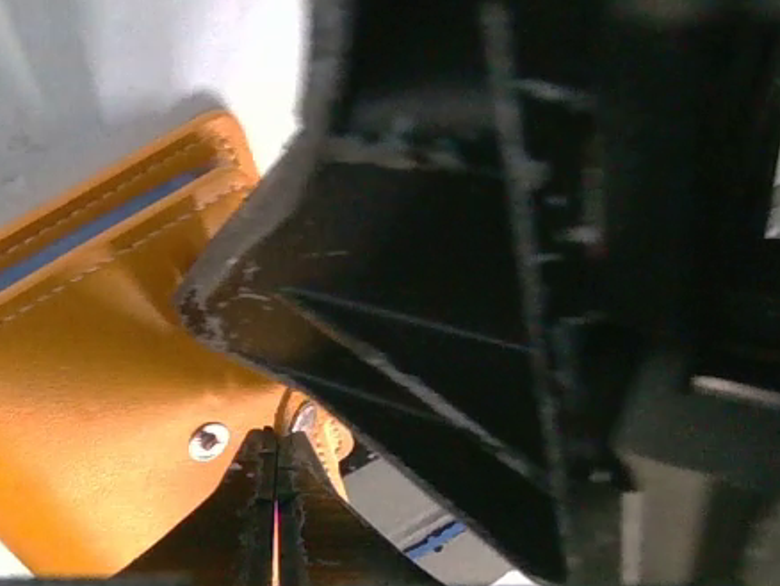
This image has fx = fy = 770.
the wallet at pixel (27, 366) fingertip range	5 centimetres
